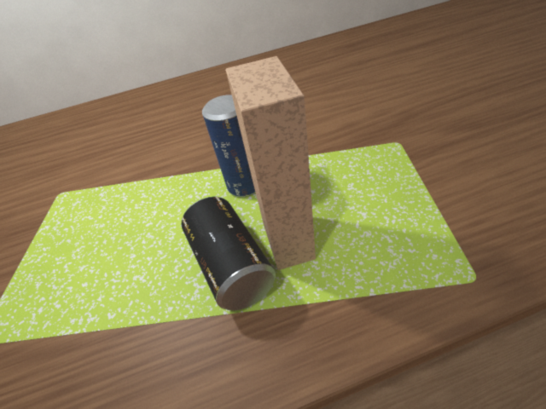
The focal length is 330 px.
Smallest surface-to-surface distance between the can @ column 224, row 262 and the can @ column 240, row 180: 4.5 cm
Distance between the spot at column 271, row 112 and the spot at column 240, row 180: 21.5 cm
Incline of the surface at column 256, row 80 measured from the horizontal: 0°
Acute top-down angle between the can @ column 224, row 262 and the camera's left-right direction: 61°
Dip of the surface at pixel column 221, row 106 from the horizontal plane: 0°
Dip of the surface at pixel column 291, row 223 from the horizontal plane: 90°
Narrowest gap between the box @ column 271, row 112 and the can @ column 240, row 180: 5.6 cm
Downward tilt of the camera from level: 46°
